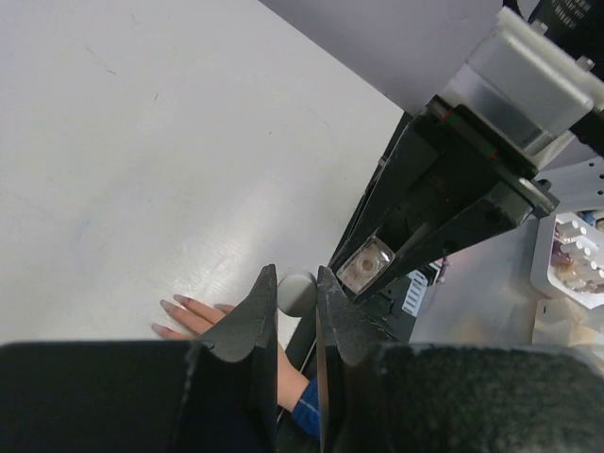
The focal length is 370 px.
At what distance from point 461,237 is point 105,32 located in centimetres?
58.1

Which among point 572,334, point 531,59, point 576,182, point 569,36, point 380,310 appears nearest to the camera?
point 531,59

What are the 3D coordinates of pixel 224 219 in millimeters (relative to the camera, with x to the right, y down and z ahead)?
(-111, -18, 518)

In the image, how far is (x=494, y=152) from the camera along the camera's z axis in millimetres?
176

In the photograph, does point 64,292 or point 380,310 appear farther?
point 380,310

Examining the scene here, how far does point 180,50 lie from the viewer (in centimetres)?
57.1

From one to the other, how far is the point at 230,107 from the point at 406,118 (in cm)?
33.6

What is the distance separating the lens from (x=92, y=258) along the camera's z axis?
44.4cm

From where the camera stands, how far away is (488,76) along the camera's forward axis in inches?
4.93

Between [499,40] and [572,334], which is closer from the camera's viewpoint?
[499,40]

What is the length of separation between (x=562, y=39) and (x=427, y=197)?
0.328 ft

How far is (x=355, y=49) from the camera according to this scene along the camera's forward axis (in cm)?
69.8

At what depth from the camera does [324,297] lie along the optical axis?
0.355ft

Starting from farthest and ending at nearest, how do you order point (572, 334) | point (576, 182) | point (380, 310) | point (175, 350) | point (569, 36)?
point (572, 334)
point (380, 310)
point (576, 182)
point (569, 36)
point (175, 350)

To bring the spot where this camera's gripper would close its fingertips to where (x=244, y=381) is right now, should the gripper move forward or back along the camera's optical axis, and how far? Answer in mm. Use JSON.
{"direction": "back", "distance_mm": 97}

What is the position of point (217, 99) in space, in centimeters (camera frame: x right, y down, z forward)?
(-13.3, -20.5, 57.0)

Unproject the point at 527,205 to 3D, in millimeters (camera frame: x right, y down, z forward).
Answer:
(105, -13, 172)

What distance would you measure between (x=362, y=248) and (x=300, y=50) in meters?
0.544

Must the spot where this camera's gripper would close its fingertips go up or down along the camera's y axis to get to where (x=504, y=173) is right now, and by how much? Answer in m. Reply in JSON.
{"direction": "up", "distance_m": 0.045}

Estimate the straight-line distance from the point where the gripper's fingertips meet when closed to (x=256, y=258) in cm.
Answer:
37.5

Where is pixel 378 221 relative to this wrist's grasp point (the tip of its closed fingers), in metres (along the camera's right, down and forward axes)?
(0.047, -0.024, 0.072)

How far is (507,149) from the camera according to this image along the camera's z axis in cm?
17.5

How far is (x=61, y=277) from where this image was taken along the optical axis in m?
0.427

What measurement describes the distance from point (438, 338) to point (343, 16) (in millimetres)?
578

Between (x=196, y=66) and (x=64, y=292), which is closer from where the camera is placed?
(x=64, y=292)

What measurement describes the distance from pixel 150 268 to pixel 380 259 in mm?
337

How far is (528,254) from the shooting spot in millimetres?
715
